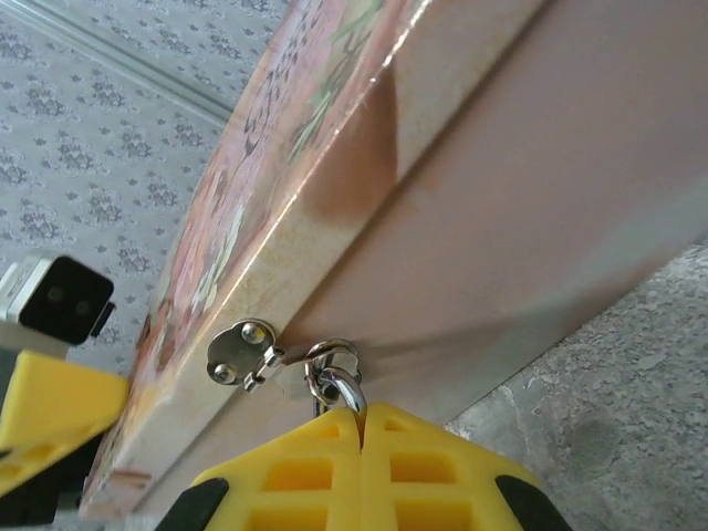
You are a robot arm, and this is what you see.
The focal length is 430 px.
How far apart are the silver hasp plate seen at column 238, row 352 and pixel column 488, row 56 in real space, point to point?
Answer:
around 7.3 cm
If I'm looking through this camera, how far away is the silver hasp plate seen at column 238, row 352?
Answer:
around 9.2 cm
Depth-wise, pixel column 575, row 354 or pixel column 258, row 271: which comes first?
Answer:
pixel column 258, row 271
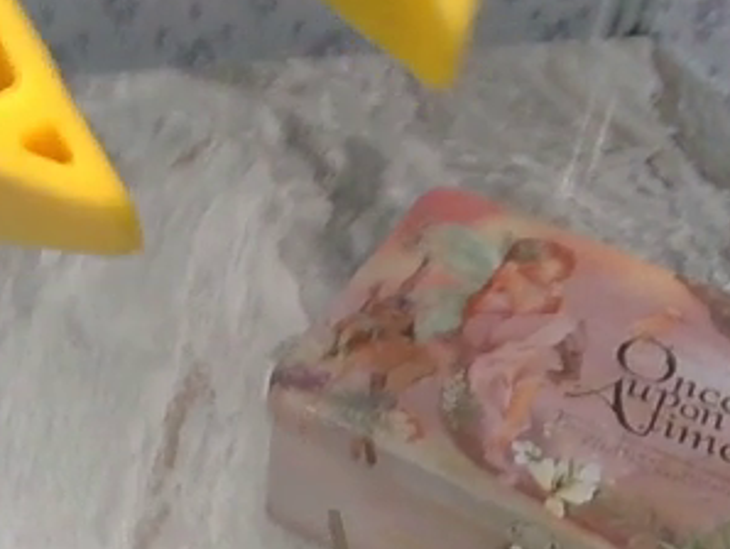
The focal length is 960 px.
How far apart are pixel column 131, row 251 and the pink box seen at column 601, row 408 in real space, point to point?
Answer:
around 29.8 cm
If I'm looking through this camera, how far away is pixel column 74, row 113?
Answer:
around 12.8 cm
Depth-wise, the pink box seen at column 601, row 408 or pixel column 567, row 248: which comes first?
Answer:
the pink box seen at column 601, row 408
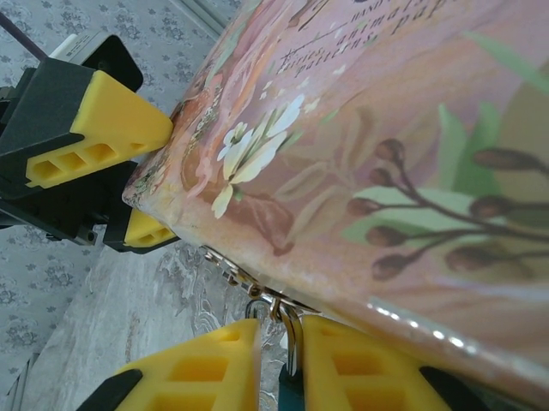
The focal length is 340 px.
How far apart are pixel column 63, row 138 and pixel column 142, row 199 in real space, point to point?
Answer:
around 3.9 cm
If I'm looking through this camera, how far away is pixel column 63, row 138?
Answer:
around 13.2 cm
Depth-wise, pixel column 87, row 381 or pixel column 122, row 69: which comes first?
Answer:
pixel column 122, row 69
